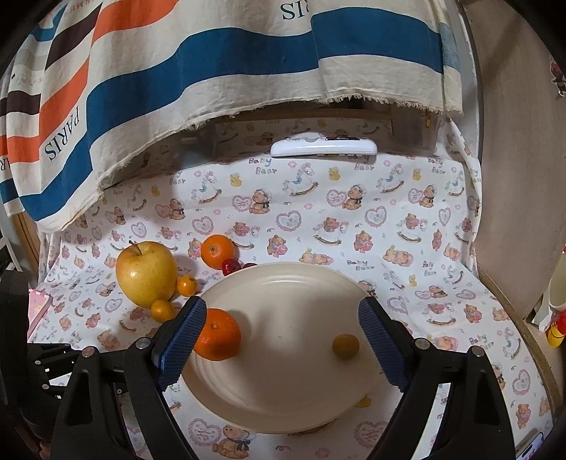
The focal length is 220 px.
Depth of the spot at pixel <381, 183> from the viewer (cm)?
=> The depth is 27.6 cm.
Estimate depth: the spot at pixel <248, 281>. Give it in cm.
=> I'd estimate 25.5 cm.
Tell me the distance from the camera to the spot at pixel <267, 208>. Give it in cm.
=> 30.3 cm, roughly.
